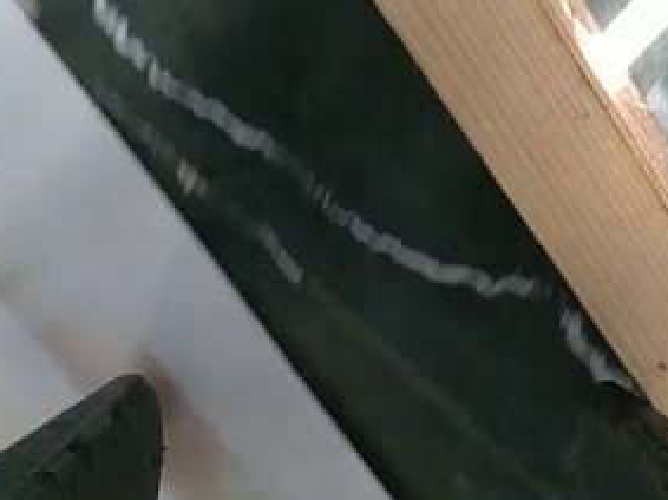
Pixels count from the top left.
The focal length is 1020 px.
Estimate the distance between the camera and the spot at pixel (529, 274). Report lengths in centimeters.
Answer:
14.2 centimetres
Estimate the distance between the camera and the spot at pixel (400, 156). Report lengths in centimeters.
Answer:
13.5 centimetres
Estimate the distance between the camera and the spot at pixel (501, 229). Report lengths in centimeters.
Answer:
13.9 centimetres
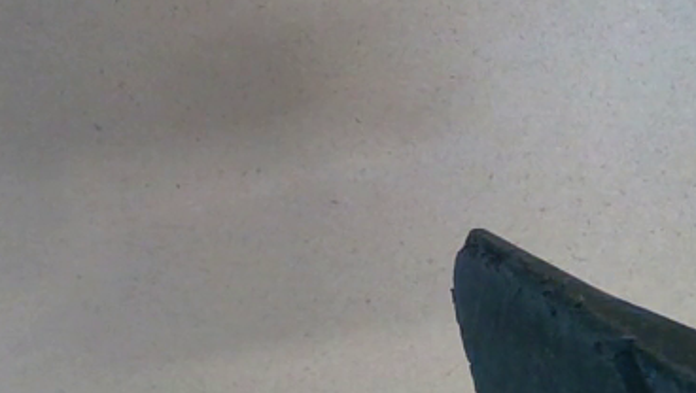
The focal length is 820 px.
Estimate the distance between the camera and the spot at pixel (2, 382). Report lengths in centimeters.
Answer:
24.5 centimetres
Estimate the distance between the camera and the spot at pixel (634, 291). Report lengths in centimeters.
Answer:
23.1 centimetres
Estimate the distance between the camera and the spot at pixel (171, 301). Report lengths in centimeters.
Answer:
23.1 centimetres
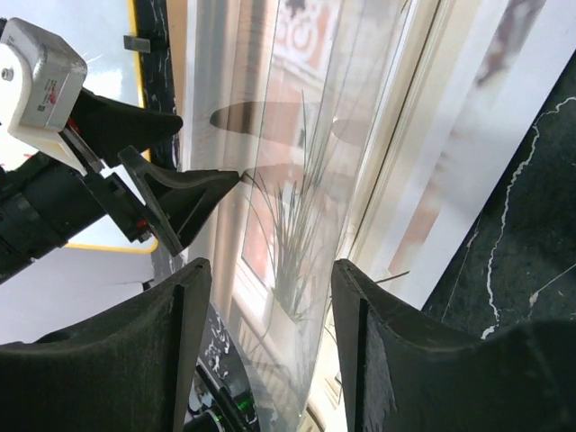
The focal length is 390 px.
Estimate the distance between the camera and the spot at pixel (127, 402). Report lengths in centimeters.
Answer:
7.0 centimetres
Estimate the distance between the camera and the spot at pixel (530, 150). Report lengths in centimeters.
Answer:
14.7 centimetres
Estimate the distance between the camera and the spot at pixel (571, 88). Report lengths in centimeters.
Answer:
13.2 centimetres
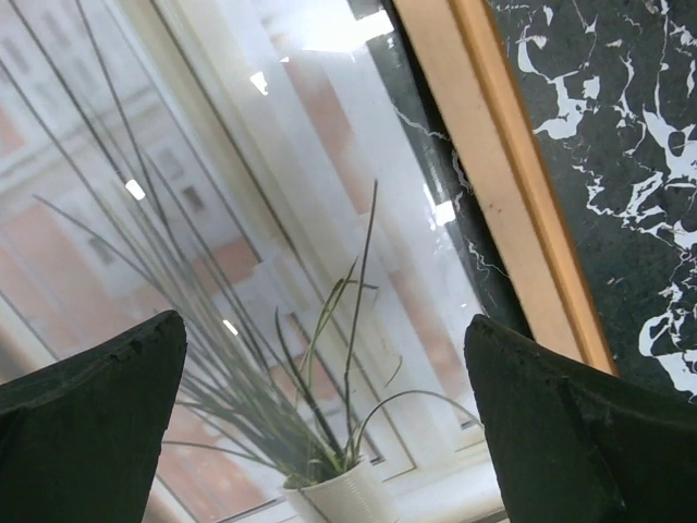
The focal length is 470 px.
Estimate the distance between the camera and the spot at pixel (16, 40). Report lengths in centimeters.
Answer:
14.6 centimetres
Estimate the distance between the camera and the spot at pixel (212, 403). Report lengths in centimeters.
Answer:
19.5 centimetres
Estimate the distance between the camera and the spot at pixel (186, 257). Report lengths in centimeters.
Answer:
17.0 centimetres
